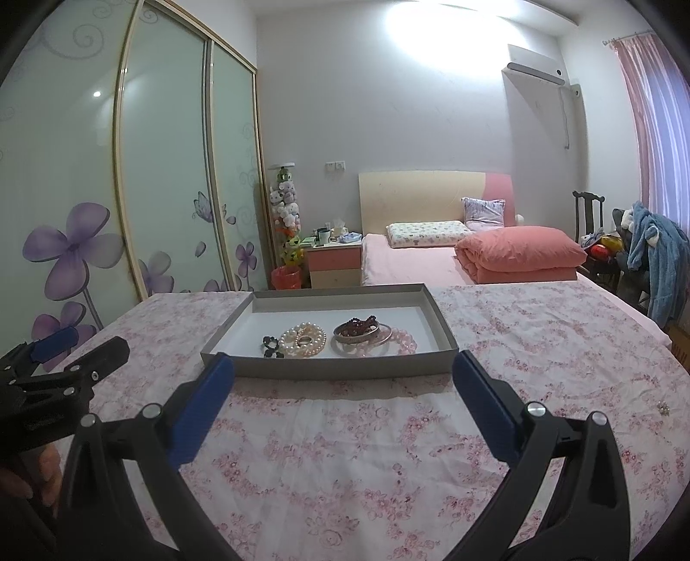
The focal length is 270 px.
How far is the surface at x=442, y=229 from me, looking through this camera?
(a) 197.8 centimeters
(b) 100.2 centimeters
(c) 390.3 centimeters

a

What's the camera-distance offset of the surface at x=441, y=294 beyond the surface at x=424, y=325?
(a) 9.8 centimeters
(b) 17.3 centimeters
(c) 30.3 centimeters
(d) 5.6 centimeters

a

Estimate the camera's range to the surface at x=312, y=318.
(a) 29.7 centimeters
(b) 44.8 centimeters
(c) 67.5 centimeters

b

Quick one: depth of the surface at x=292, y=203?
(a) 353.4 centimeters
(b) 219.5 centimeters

b

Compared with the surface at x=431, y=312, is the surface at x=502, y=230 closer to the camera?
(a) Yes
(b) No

b

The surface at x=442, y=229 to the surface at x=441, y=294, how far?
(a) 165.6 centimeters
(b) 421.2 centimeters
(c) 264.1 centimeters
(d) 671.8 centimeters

a

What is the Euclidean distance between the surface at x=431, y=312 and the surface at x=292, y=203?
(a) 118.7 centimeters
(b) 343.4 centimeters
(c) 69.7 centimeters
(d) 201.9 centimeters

d

